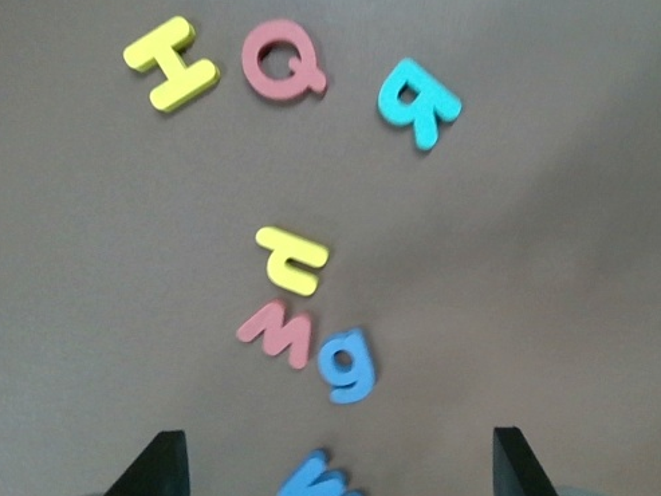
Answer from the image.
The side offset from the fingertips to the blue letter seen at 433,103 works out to 1.4 in to the right.
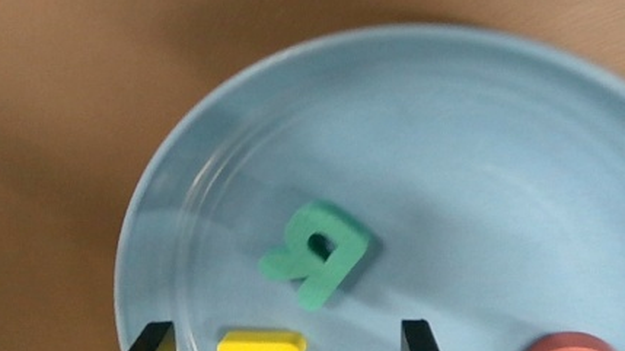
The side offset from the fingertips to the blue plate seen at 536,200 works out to 2.9 in to the right.
